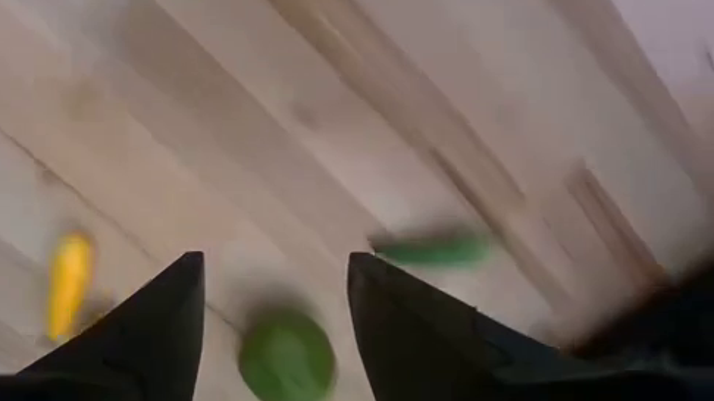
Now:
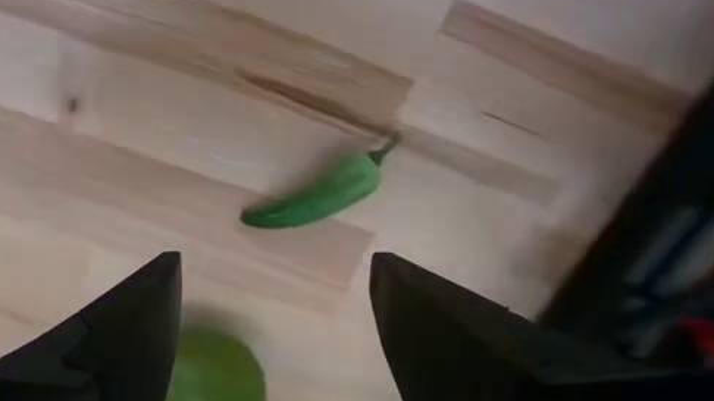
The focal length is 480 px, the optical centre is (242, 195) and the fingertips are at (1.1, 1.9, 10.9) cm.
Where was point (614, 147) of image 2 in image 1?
[610, 288]
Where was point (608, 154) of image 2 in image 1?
[604, 291]
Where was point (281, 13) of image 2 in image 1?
[482, 126]
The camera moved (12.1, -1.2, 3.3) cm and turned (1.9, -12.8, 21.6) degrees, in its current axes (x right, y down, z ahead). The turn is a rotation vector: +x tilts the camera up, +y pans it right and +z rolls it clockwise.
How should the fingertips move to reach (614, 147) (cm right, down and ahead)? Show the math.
In image 1: (610, 288)
Lens distortion: small
Corrected for the turn = (610, 288) rotated by (-1.9, 12.8, -21.6) degrees = (834, 128)
Parallax in x = 834 - 614 = 220 px
Pixels from centre = 834 - 242 = 592 px
Depth = (focal length · move right - pixels from centre · move ahead) / parallax = (480 · 12.1 - 592 · 3.3) / 220 = (5808 - 1953.6) / 220 = 3854.4 / 220 = 17.5 cm
Right of the camera ≈ 13.8 cm
Down from the camera ≈ -1.8 cm
Offset = (right, down, depth) - fingertips = (13.8, -1.8, 17.5) - (1.1, 1.9, 10.9) = (12.7, -3.7, 6.6) cm
Between the fingers? no
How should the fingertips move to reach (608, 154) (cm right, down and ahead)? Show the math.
In image 1: (604, 291)
Lens distortion: small
Corrected for the turn = (604, 291) rotated by (-1.9, 12.8, -21.6) degrees = (827, 134)
Parallax in x = 827 - 608 = 219 px
Pixels from centre = 827 - 242 = 585 px
Depth = (focal length · move right - pixels from centre · move ahead) / parallax = (480 · 12.1 - 585 · 3.3) / 219 = (5808 - 1930.5) / 219 = 3877.5 / 219 = 17.7 cm
Right of the camera ≈ 13.8 cm
Down from the camera ≈ -1.5 cm
Offset = (right, down, depth) - fingertips = (13.8, -1.5, 17.7) - (1.1, 1.9, 10.9) = (12.7, -3.4, 6.8) cm
Between the fingers? no
